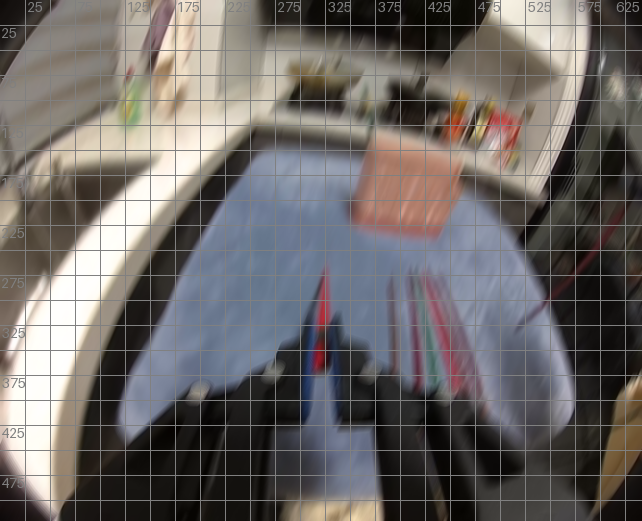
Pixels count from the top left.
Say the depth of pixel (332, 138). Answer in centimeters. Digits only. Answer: 74.3
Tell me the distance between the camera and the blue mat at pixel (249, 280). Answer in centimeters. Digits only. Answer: 30.5
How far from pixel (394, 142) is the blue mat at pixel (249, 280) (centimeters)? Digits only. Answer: 31.7
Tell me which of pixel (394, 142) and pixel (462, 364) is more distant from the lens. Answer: pixel (394, 142)
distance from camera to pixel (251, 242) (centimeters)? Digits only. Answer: 35.2
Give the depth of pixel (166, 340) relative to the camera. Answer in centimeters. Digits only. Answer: 22.7
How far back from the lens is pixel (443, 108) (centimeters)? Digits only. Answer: 76.8
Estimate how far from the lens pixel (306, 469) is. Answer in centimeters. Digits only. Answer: 16.6
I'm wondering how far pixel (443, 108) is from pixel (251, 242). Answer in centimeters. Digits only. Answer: 93.5
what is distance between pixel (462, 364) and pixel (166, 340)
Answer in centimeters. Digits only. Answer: 36.3
